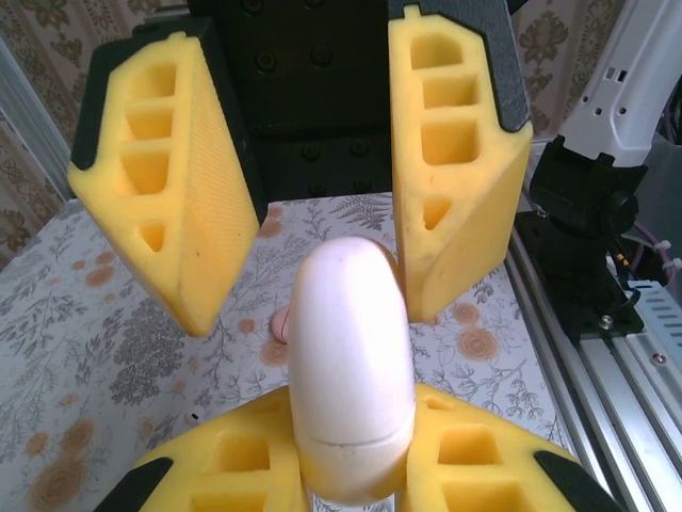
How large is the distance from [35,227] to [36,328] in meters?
0.274

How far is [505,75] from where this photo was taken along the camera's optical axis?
3.18 inches

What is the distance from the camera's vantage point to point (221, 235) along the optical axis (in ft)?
0.308

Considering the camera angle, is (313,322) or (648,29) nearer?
(313,322)

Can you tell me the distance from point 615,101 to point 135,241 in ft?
1.261

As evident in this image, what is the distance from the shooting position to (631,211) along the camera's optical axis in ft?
1.222

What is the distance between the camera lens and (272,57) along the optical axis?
11.6 cm

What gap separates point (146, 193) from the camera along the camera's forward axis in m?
0.086

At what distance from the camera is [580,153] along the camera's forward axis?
1.187ft

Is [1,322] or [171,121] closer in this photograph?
[171,121]

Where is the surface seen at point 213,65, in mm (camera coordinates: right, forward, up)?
(-32, 102, 47)

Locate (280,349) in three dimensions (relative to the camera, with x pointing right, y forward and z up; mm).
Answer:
(-67, 438, -98)

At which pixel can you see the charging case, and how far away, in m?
(352, 353), 0.060 m

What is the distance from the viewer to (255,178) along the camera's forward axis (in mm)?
134

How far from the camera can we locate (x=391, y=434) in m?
0.061

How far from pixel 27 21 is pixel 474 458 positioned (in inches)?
31.95

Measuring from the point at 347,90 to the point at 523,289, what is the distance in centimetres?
39.9

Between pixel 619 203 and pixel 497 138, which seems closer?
pixel 497 138
